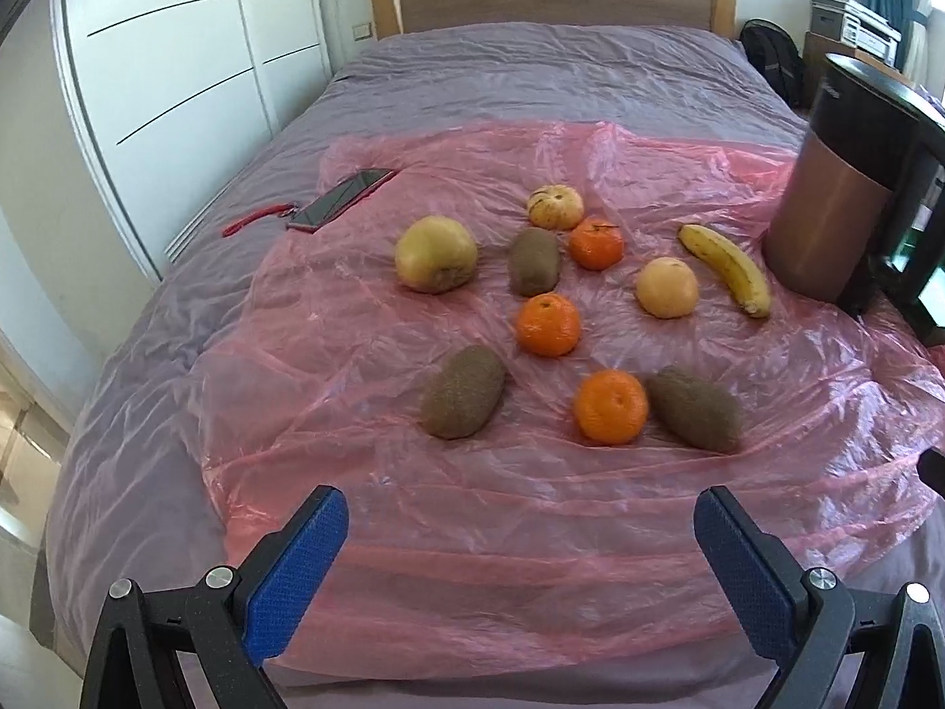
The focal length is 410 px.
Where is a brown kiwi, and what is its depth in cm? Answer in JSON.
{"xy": [461, 397], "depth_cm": 24.5}
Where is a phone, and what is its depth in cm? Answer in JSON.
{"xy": [360, 183], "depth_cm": 49.5}
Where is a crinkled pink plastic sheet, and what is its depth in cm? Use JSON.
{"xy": [520, 545], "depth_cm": 19.2}
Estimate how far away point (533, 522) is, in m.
0.20
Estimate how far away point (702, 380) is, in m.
0.25
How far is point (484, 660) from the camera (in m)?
0.15
